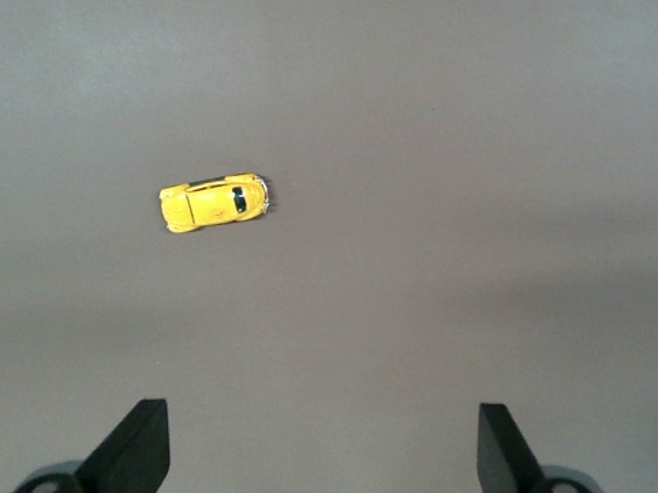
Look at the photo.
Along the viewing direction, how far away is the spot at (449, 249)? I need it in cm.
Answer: Close to 54.4 cm.
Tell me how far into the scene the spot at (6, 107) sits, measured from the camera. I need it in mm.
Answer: 540 mm or so.
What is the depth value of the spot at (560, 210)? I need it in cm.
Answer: About 52.4 cm.
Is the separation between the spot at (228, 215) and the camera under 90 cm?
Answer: Yes.
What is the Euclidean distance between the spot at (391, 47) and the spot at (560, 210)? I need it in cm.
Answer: My estimate is 23.7 cm.
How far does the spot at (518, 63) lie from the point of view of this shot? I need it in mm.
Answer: 491 mm or so.
